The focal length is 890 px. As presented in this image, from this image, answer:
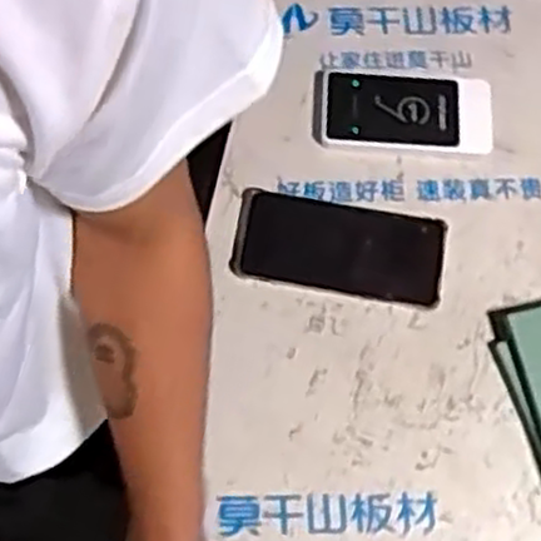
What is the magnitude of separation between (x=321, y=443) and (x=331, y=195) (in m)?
0.203

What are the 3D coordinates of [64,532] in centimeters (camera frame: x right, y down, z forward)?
(-31.3, 39.8, 136.7)

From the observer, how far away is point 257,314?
721 mm

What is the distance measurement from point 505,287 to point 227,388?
240 millimetres

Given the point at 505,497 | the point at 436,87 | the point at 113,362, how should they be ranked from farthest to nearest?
the point at 436,87 → the point at 505,497 → the point at 113,362

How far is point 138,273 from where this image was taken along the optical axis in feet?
1.548

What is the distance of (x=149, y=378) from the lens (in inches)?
20.09

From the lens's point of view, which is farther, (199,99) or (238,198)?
(238,198)

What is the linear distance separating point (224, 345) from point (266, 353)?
0.034m

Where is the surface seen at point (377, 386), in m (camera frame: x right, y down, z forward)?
(0.084, 0.090, 0.713)

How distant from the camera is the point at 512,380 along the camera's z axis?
28.13 inches

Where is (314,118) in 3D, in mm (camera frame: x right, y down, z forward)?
(38, -130, 761)

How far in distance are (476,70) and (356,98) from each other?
0.390ft

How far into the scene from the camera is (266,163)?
75.7 centimetres

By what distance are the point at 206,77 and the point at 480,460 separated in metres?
0.453

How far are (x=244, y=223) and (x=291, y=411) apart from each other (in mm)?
157

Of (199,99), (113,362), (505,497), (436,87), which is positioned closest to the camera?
(199,99)

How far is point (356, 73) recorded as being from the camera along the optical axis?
772 mm

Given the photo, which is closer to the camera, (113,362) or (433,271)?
(113,362)

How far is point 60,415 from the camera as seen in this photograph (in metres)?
0.584

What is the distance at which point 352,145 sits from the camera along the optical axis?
2.474 ft

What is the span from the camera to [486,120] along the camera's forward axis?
761 millimetres
